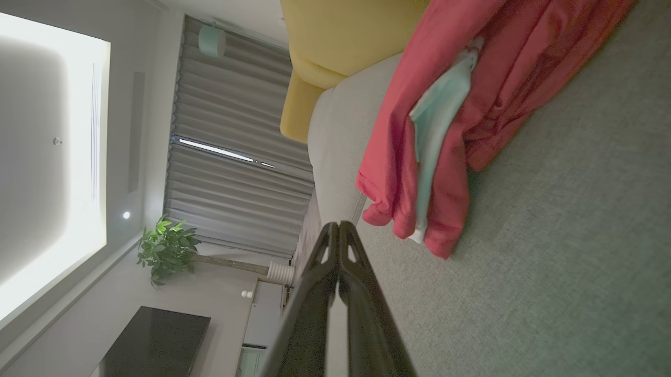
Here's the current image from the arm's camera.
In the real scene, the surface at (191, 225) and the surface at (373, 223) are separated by four hundred thirty centimetres, point to point.
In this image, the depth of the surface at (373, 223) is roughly twenty centimetres.
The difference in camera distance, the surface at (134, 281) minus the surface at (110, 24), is seventy-three centimetres.
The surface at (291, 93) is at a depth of two hundred fifty-six centimetres.
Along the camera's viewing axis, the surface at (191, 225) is three hundred eighty-eight centimetres out.
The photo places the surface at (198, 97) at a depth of three hundred twenty-seven centimetres.
